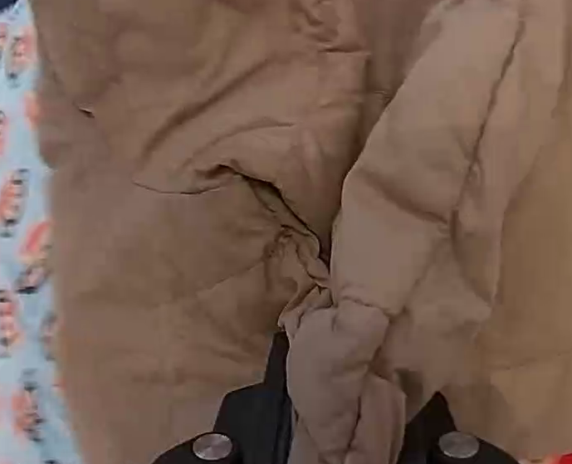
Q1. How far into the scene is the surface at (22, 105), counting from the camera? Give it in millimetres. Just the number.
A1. 557

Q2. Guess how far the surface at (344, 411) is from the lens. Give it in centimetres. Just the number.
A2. 8.2

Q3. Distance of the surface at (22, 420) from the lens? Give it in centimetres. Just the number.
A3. 45.0

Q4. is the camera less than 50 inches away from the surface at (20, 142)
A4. yes

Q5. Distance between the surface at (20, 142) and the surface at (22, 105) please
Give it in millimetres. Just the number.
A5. 50

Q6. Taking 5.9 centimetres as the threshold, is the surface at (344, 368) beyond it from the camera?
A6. yes

